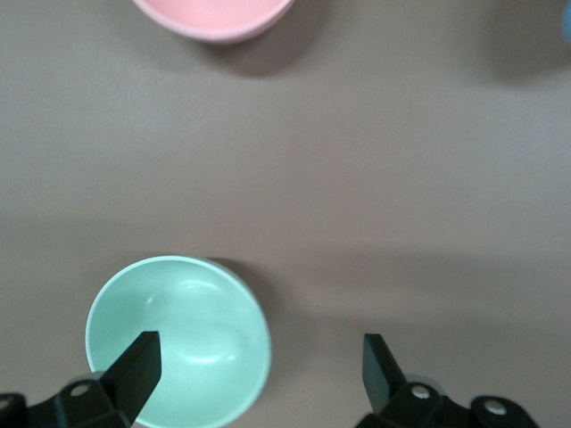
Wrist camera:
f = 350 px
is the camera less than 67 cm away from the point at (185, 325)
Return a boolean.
True
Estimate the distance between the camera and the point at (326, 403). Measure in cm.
30.4
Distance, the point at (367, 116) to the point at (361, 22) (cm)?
7.1
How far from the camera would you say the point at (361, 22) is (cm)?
26.6
